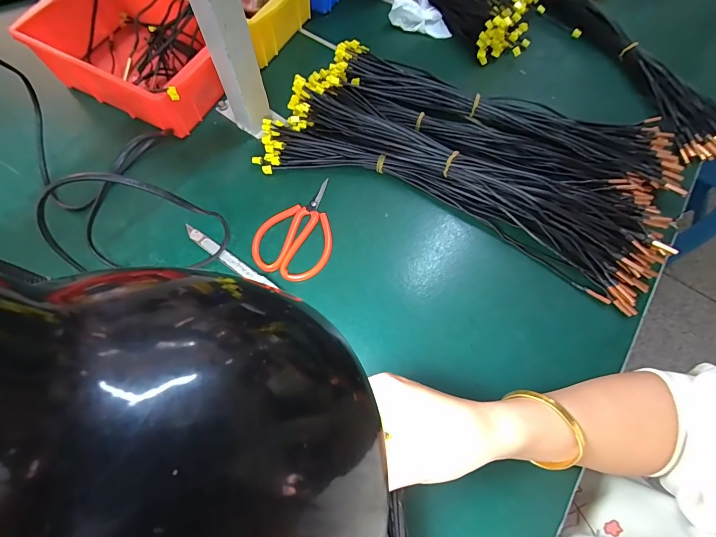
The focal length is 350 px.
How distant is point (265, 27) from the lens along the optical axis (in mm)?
400

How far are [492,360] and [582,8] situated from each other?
47.8cm

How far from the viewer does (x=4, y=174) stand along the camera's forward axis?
37.2 cm

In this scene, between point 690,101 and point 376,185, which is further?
point 690,101

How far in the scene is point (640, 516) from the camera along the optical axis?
29.5 centimetres

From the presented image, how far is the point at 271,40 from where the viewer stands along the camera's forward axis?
42.5 cm

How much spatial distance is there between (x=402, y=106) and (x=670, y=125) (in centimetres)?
32.3

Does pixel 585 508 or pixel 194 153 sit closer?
pixel 585 508

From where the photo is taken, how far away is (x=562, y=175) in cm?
37.9

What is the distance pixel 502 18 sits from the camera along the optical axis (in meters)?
0.43

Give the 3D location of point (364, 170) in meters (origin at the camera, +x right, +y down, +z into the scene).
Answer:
(0.007, -0.107, 0.388)

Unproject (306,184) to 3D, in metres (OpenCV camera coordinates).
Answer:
(-0.054, -0.089, 0.377)

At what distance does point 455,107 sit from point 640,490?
0.41 meters

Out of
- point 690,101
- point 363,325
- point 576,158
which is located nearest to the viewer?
point 363,325

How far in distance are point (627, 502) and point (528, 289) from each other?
199mm

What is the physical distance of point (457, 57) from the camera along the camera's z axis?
0.48 meters

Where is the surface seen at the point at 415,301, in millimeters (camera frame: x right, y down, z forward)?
(55, 32, 337)

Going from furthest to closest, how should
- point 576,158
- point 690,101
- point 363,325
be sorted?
point 690,101 > point 576,158 > point 363,325

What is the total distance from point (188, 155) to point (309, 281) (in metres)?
0.20

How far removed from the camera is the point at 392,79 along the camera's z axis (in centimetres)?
40.5

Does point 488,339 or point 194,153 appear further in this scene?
point 194,153

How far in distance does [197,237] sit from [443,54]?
40.9 centimetres

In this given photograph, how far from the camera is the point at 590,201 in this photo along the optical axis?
334 millimetres
